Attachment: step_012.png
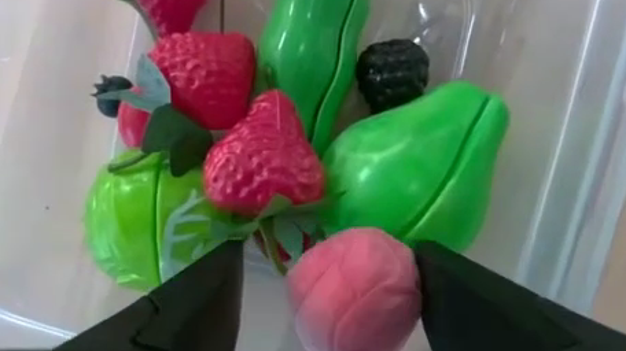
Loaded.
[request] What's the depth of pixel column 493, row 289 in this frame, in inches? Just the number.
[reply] 3.1
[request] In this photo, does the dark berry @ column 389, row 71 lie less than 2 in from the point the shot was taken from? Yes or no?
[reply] no
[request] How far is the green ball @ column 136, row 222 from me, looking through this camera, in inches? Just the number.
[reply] 4.8
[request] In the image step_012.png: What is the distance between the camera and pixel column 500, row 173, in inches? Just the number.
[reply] 6.3
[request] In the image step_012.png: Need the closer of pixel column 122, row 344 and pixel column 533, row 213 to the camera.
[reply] pixel column 122, row 344
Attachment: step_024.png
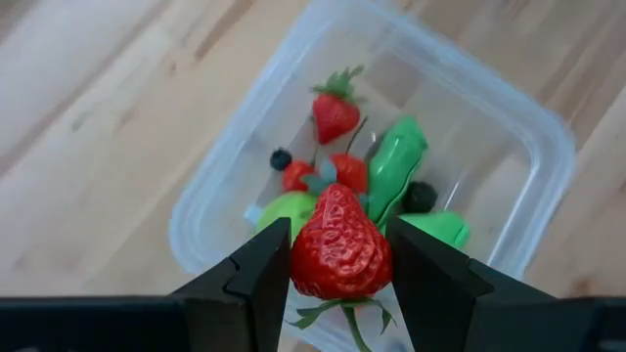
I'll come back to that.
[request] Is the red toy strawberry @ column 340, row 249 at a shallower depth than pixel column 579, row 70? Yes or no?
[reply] yes
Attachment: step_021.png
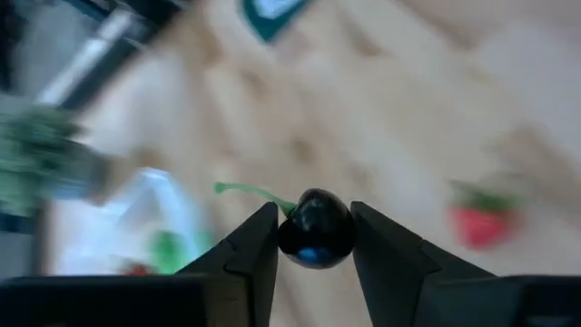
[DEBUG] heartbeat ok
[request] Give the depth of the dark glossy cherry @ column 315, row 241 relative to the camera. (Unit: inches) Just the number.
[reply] 3.7
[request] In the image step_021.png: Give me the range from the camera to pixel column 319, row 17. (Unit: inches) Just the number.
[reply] 13.0
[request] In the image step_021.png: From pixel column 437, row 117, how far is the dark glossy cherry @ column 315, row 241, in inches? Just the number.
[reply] 7.2
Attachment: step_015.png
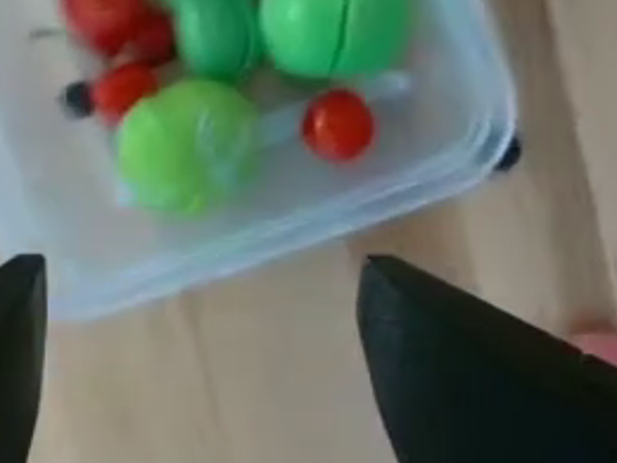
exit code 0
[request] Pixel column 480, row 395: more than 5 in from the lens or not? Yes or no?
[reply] no
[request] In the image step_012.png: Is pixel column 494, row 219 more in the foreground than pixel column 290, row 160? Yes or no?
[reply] no
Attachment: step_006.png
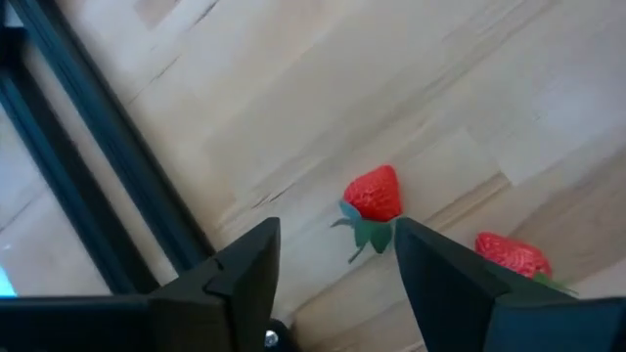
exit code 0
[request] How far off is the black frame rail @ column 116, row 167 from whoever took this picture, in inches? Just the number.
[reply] 8.4
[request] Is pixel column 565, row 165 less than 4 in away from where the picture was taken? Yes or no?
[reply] no
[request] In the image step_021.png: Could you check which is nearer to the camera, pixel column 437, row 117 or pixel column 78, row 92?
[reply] pixel column 437, row 117
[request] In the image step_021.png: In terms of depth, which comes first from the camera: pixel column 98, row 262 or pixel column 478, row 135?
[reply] pixel column 478, row 135
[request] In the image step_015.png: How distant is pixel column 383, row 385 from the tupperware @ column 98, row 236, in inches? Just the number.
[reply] 9.1
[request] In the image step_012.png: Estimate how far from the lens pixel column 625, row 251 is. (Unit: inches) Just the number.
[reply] 6.2
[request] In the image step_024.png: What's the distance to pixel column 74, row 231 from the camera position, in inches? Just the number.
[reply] 8.4
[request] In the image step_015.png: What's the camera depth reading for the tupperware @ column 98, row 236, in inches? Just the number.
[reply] 12.3
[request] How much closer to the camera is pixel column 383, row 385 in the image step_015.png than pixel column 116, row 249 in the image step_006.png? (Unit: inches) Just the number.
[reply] 4.6
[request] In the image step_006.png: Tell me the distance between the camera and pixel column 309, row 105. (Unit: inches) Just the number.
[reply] 7.7
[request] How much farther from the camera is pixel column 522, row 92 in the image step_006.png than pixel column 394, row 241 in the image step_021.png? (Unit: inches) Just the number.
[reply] 3.7
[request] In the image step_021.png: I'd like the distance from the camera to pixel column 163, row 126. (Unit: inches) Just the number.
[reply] 16.4
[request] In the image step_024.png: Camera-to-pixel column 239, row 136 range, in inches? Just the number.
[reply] 8.8
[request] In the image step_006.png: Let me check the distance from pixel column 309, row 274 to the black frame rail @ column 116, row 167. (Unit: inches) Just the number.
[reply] 5.9
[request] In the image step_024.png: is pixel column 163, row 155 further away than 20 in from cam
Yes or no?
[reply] no
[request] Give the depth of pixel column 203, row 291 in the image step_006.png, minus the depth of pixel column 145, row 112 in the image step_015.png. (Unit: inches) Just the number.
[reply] -7.9
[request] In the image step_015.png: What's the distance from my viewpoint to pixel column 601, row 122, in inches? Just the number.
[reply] 11.6
